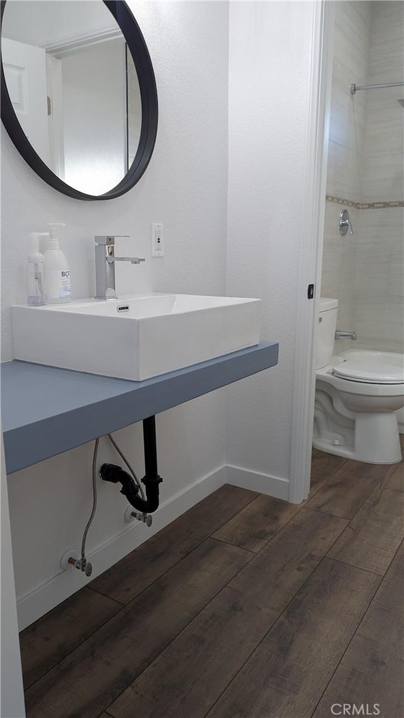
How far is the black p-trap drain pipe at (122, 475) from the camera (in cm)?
159.1
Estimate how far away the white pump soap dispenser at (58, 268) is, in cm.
139.8
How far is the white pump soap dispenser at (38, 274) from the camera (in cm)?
136.0
